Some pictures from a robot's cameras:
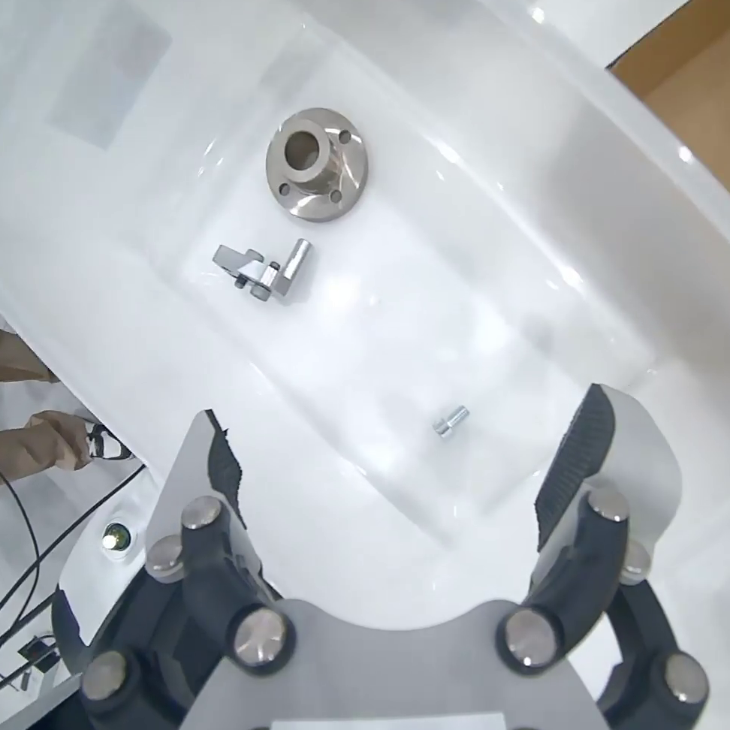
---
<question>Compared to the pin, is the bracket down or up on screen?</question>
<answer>Up.</answer>
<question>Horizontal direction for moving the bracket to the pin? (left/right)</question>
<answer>Right.</answer>
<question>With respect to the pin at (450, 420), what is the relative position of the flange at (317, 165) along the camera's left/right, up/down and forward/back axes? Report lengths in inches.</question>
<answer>Left: 2.9 inches, then up: 5.5 inches, then back: 1.2 inches.</answer>
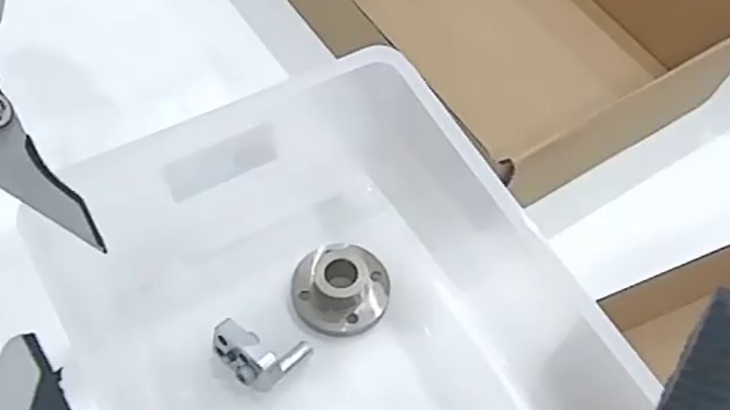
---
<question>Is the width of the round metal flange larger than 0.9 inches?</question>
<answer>Yes.</answer>
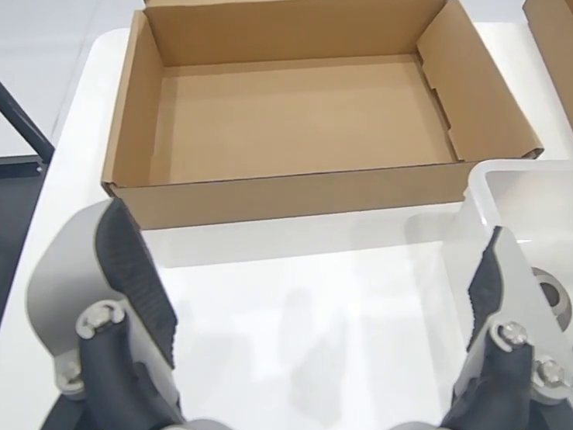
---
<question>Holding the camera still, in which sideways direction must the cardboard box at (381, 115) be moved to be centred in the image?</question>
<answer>Left.</answer>
